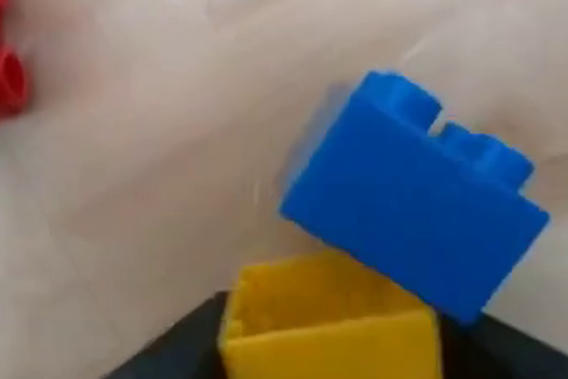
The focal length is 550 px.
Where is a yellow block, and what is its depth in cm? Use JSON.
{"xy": [330, 351], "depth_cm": 7.8}
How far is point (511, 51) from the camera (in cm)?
9.6
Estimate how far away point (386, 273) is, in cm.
7.4
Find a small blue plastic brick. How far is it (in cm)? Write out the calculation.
Pixel: (401, 193)
Endpoints: (315, 127), (518, 261)
Apparent size = √((518 − 315)² + (261 − 127)²) = 243 px
True size ≈ 3.3 cm
Depth = focal length × true size ÷ apparent size = 550 × 3.3 ÷ 243 = 7.5 cm
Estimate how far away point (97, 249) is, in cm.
11.0
